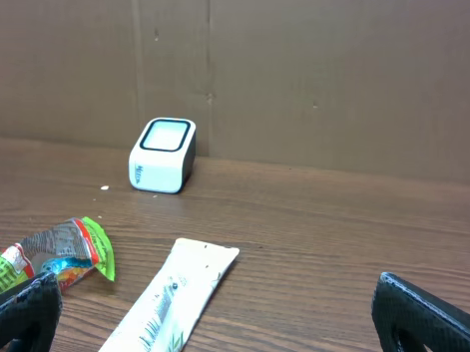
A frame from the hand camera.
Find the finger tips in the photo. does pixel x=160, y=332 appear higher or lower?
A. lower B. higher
A
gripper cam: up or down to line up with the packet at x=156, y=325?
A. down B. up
A
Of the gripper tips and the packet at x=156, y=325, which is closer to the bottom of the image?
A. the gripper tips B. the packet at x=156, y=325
B
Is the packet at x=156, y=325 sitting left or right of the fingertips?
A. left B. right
A
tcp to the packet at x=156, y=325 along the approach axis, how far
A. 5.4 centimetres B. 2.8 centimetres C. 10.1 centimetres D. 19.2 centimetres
C
